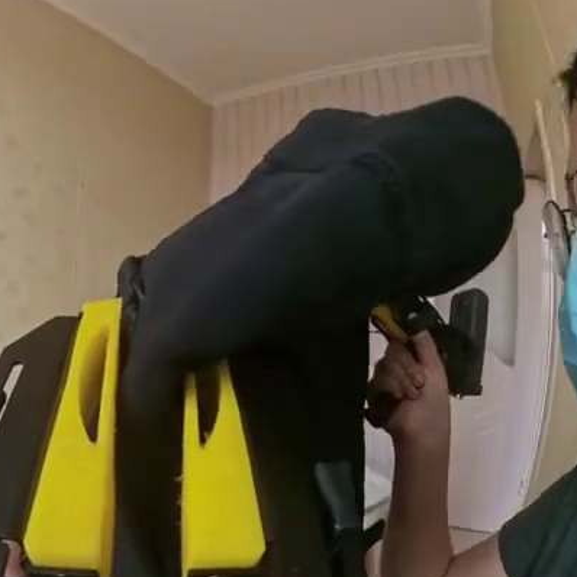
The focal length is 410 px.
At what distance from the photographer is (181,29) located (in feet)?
6.937

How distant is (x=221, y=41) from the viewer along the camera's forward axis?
228.3cm

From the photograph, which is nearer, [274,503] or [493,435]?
[274,503]

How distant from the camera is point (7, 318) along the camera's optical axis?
1526 mm

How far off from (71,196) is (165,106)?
3.359 ft

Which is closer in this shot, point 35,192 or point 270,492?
point 270,492

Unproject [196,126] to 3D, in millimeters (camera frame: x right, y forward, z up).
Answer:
(-609, 2784, 1168)

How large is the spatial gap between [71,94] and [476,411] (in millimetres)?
2844

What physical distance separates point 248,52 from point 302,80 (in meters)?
0.495

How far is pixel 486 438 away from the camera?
2.259 m

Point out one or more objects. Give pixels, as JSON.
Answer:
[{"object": "black long pants", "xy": [321, 222]}]

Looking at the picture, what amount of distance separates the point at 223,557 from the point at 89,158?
7.446ft

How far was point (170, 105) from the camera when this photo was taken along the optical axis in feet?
8.300

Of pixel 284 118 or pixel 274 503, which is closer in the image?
pixel 274 503

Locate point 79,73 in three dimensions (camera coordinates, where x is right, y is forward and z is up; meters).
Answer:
(-1.050, 1.842, 1.199)

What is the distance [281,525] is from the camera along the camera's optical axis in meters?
0.067

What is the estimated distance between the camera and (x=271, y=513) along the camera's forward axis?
6.8cm

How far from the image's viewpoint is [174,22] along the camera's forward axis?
2.040 m
